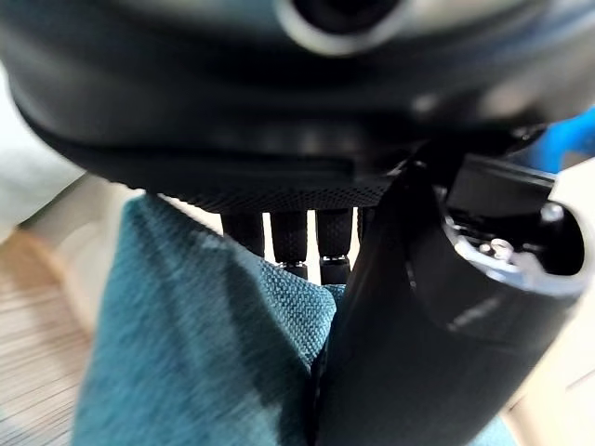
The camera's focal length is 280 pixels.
larger camera distance the point at 180,168 or the point at 214,235: the point at 214,235
the point at 238,346 camera distance: 0.074 m
measured depth of the point at 519,189: 0.055 m
sensor-to-point at 252,229 distance: 0.121 m
depth at the point at 98,352: 0.068 m
the point at 180,168 / the point at 98,352 distance: 0.048 m
estimated depth of the point at 381,309: 0.063 m
